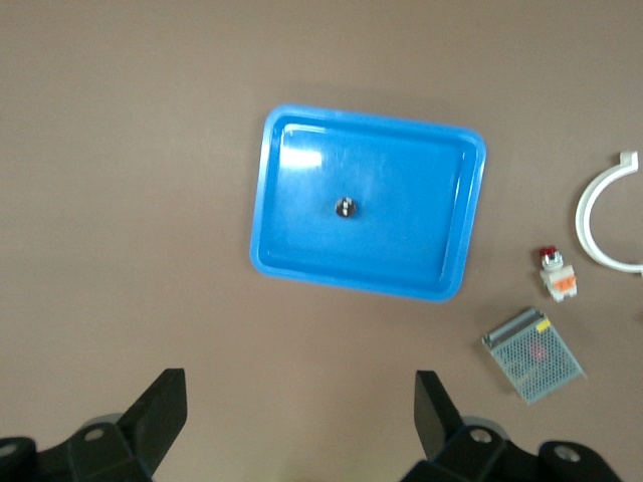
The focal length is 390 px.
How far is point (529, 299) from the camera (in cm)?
62.7
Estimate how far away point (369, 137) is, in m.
0.600
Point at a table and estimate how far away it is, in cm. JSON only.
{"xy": [298, 418], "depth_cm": 67.9}
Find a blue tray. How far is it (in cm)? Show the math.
Location: (264, 192)
Endpoints: (257, 187), (475, 219)
Size in the image = sqrt((475 - 257)**2 + (219 - 187)**2) = 220 px
True size ~ 33.3 cm
Depth = focal length * true size / size in the image = 390 * 33.3 / 220 = 59.0 cm
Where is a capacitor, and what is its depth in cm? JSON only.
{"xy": [345, 208], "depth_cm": 57.5}
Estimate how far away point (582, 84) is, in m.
0.577
